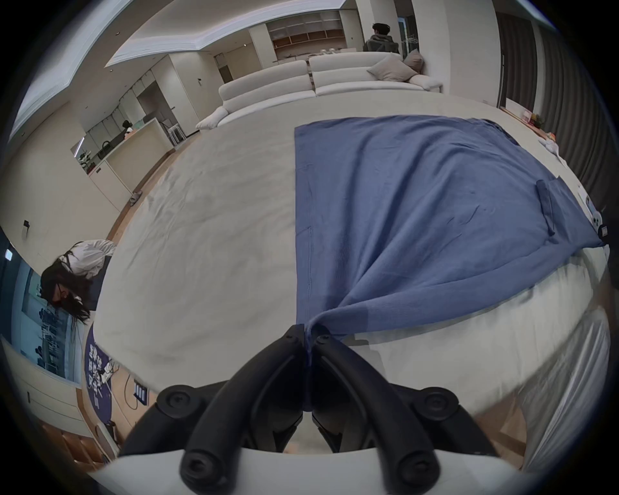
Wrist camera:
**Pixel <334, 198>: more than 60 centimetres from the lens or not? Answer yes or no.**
No.

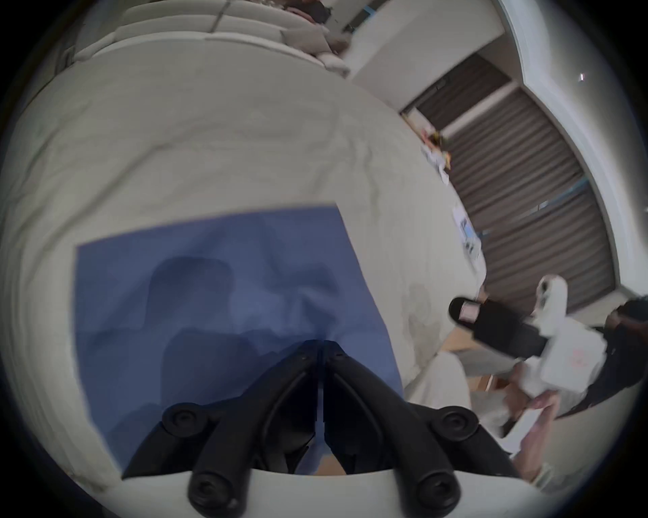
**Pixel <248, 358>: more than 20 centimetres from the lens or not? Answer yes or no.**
No.

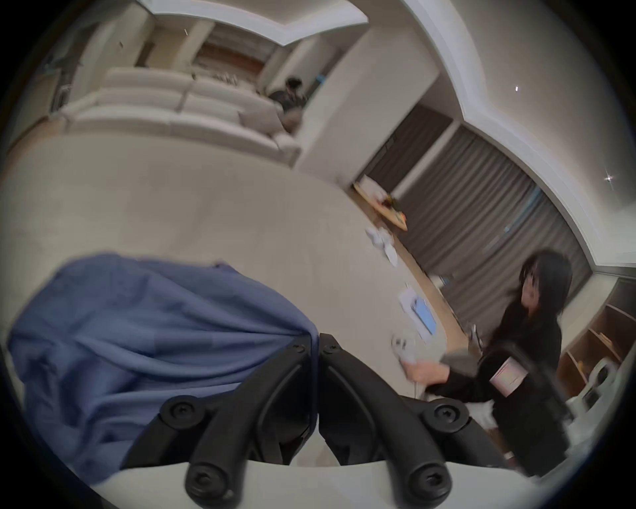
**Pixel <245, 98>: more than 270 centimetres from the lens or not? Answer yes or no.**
No.

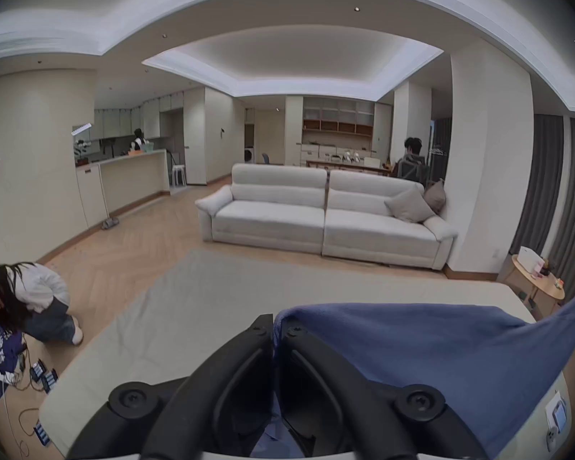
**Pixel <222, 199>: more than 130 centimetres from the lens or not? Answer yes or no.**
Yes.

